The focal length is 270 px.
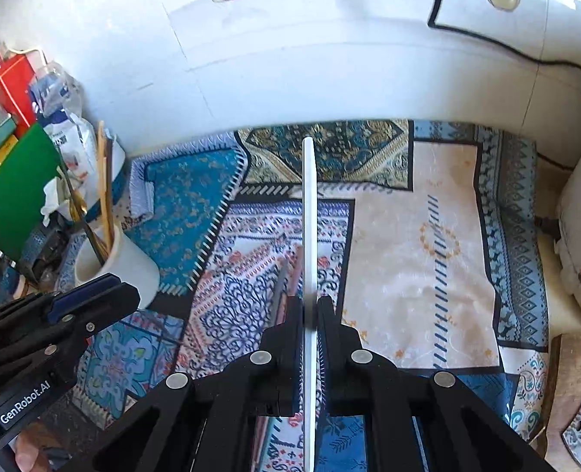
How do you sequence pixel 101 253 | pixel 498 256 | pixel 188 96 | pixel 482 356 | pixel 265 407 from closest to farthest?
pixel 265 407
pixel 482 356
pixel 498 256
pixel 101 253
pixel 188 96

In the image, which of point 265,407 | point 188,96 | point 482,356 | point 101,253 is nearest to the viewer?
point 265,407

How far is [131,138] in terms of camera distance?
437 millimetres

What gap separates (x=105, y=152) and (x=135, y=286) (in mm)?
163

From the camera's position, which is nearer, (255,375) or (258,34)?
(255,375)

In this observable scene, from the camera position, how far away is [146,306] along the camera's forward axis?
1.002 feet

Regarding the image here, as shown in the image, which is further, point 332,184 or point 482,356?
point 332,184

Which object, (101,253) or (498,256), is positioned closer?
(498,256)

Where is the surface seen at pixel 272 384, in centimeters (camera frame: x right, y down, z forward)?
(-0.6, 4.3, 6.9)

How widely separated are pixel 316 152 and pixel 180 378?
1.129 feet

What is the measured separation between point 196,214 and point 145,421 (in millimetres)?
351

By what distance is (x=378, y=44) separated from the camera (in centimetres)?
21.9

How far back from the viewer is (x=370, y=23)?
20.0 cm

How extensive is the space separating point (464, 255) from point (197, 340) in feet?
1.014

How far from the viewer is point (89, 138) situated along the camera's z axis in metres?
0.330

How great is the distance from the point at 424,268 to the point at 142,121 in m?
0.496

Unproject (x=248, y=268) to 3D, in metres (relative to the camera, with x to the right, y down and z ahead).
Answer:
(-0.048, 0.037, 0.302)

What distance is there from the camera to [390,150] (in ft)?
1.055

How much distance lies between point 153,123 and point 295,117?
261mm

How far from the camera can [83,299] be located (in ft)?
0.391

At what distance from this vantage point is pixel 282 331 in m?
0.092

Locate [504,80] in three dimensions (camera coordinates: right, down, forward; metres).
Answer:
(0.237, -0.178, 0.188)

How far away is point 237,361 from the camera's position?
75mm
